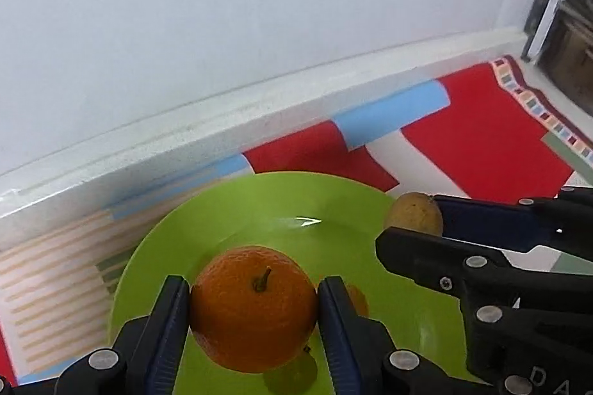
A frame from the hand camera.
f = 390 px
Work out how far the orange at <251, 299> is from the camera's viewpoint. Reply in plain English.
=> The estimated depth of the orange at <251, 299> from the camera is 10.2 cm.
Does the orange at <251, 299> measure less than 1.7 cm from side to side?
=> No
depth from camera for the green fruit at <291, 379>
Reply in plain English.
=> Along the camera's viewing axis, the green fruit at <291, 379> is 17.7 cm out.
